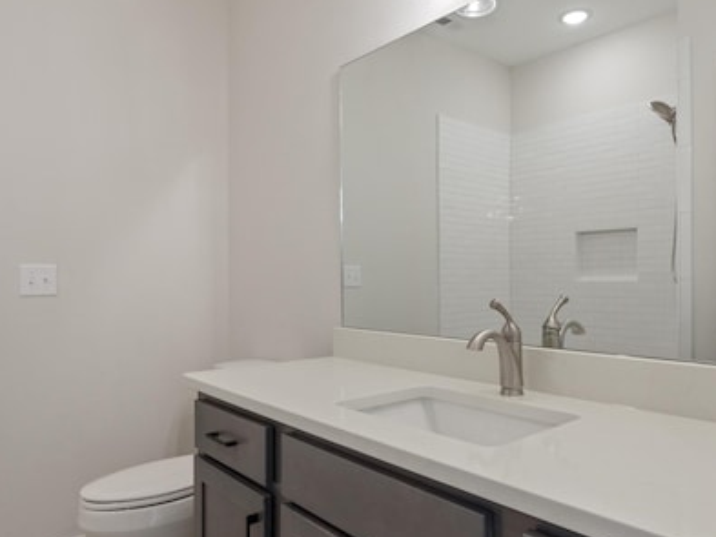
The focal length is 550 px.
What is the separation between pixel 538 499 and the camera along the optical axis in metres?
0.65

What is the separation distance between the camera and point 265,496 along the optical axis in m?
1.18

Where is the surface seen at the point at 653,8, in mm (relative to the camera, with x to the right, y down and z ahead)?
(613, -540, 1086)

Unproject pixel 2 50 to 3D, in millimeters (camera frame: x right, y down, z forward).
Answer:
(-1288, -800, 2066)

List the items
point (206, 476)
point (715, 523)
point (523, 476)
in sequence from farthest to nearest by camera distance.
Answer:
point (206, 476), point (523, 476), point (715, 523)

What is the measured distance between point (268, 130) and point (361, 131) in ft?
2.07

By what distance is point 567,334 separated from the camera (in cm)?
123

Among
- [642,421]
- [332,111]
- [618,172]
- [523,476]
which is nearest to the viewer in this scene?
[523,476]

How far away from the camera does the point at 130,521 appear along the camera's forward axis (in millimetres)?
1725

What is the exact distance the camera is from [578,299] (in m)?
1.23

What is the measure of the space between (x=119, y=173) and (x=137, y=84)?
0.39m

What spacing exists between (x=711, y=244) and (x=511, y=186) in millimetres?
495

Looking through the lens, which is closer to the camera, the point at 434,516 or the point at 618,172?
the point at 434,516

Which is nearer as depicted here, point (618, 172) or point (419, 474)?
point (419, 474)

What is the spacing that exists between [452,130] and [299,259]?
2.79ft

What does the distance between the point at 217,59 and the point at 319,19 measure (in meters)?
0.79

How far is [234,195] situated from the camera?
2594 millimetres

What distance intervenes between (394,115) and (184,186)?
3.90 feet

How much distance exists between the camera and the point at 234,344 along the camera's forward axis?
2.58m

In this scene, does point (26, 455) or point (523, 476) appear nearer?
point (523, 476)

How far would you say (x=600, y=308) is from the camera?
1.18 meters

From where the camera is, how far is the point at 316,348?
6.68 feet

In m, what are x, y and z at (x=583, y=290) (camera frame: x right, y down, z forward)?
(0.52, 0.05, 1.22)
